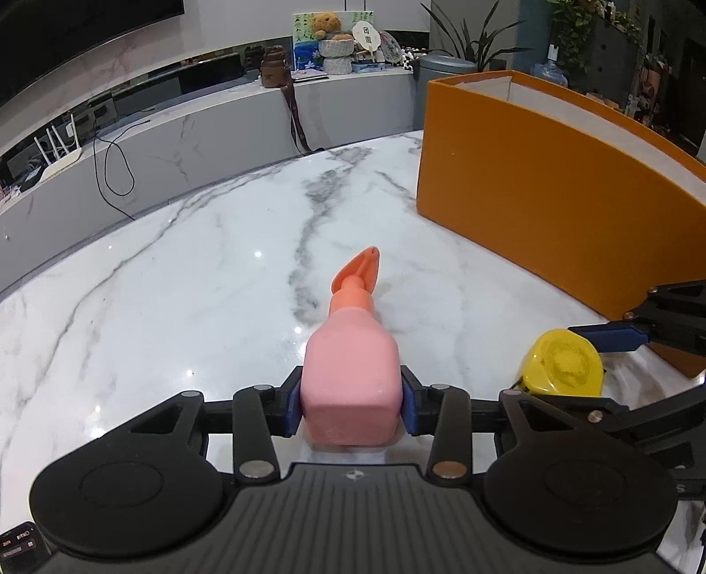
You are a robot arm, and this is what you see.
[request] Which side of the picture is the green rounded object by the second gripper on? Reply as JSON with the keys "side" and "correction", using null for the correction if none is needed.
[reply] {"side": "right", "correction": "The rounded object by the second gripper is yellow, not green."}
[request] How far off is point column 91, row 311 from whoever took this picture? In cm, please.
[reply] 21.2 centimeters
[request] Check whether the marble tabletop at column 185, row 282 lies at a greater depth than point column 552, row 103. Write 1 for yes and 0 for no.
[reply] 0
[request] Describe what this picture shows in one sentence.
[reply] A black gripper holds a pink bottle with an orange pump top over a white marble-patterned table, with an orange box and a second gripper with a yellow object on the right.
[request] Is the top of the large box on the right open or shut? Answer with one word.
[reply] Open
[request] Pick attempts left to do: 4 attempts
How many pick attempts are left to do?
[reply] 4 attempts left
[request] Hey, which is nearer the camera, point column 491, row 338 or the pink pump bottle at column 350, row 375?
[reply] the pink pump bottle at column 350, row 375
